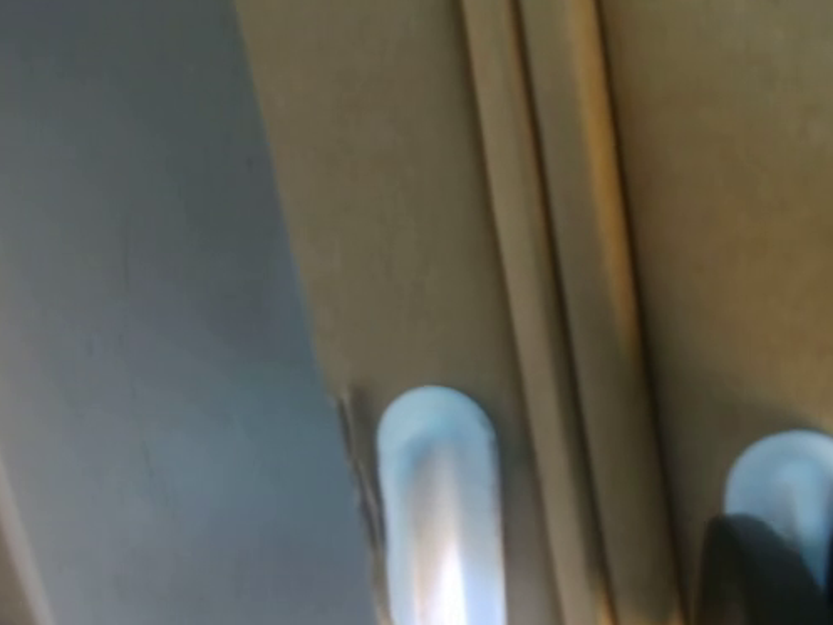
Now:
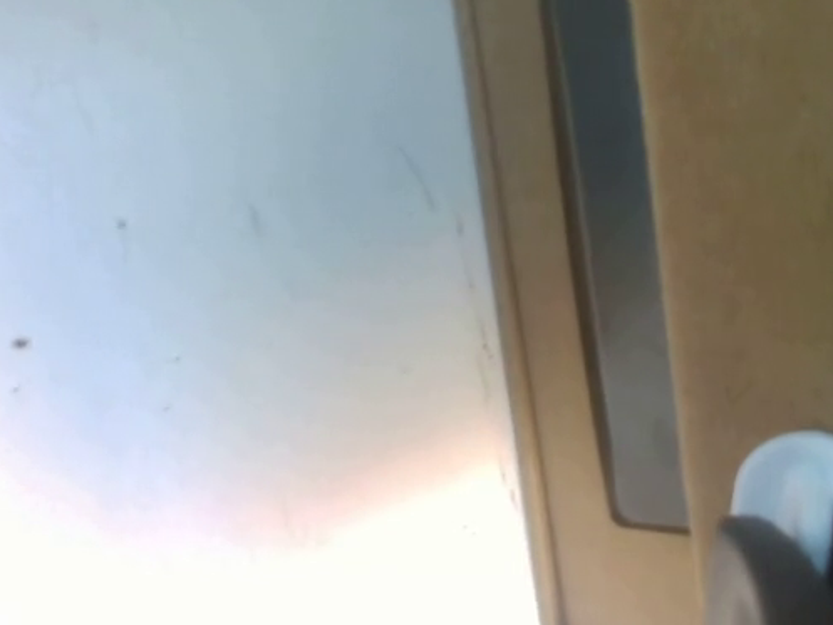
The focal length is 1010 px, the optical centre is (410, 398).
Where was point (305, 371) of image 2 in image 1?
out of view
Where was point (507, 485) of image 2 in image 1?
out of view
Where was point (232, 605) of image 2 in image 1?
out of view
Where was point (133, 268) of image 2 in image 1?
out of view
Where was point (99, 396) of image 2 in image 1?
out of view
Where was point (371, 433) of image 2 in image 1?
out of view
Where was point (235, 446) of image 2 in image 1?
out of view
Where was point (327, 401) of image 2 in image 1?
out of view
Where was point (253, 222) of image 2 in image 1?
out of view
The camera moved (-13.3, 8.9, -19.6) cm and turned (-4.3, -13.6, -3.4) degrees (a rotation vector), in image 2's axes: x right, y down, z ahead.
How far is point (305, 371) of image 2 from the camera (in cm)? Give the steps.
Same point in image 1: out of view, so can't triangulate
Estimated depth ≈ 28.4 cm
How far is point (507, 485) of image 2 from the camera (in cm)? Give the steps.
Same point in image 1: out of view, so can't triangulate
Estimated depth ≈ 35.8 cm
